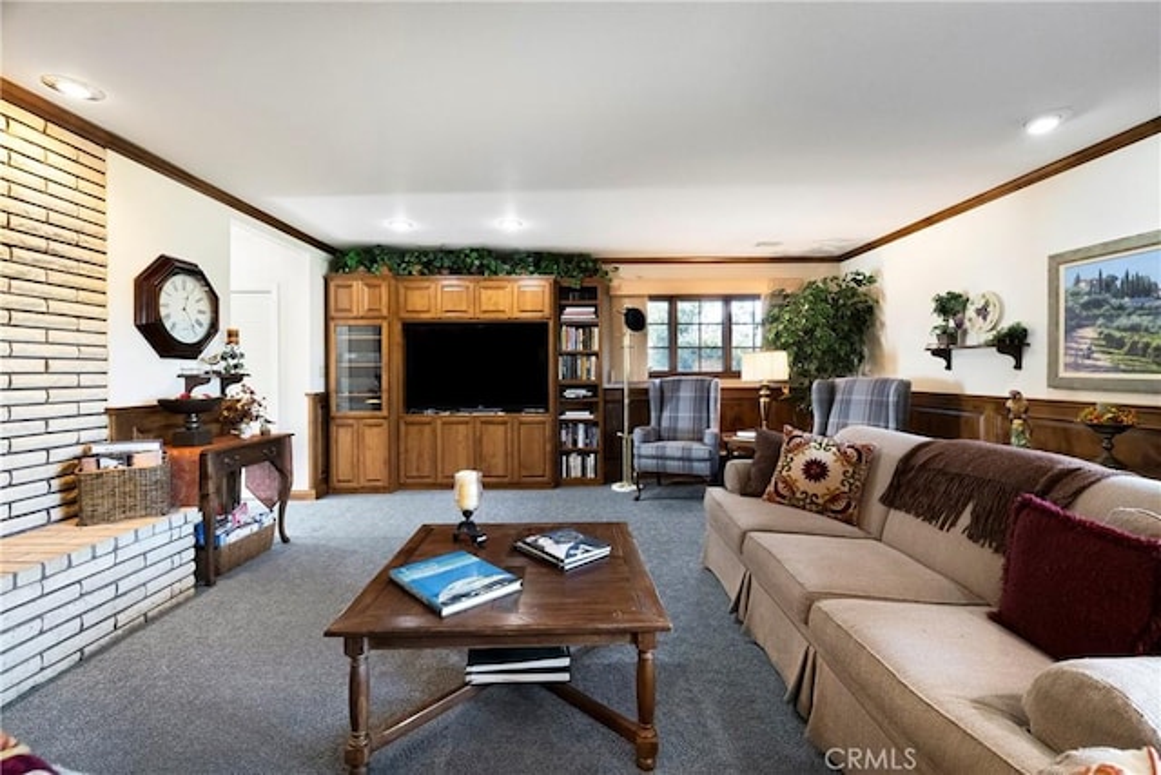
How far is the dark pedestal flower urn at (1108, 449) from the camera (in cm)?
245.7
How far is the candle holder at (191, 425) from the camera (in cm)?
288.9
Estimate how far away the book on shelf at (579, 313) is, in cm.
512.1
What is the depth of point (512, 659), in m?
1.75
